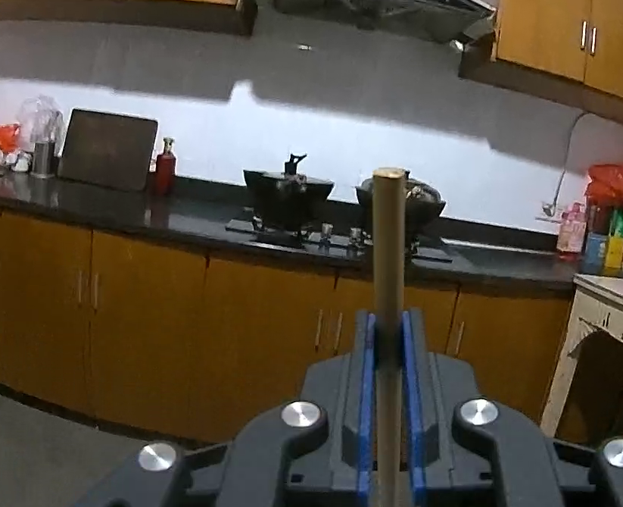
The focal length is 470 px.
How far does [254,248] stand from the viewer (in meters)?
1.348

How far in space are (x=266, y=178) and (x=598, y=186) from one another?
4.812 feet

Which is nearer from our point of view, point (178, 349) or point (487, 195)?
point (178, 349)

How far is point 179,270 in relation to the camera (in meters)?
1.356

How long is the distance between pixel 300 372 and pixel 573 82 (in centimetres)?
144.0

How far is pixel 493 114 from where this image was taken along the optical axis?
6.018 ft

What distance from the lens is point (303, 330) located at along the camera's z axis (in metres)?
1.400

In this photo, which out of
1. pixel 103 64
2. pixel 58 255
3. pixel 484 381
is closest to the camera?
pixel 58 255

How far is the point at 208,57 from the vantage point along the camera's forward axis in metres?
1.779

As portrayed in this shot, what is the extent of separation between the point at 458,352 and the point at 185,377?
877mm

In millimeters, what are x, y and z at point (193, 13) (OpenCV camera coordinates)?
(-467, -862, 1518)

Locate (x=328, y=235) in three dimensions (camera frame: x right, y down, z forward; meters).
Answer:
(0.056, -0.058, 1.497)

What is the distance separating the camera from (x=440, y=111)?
1830 mm

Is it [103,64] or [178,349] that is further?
[103,64]

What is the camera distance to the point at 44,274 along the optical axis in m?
1.351

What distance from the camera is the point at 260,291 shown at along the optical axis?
1.373 m

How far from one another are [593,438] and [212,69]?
217.8cm

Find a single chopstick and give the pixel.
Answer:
(390, 292)
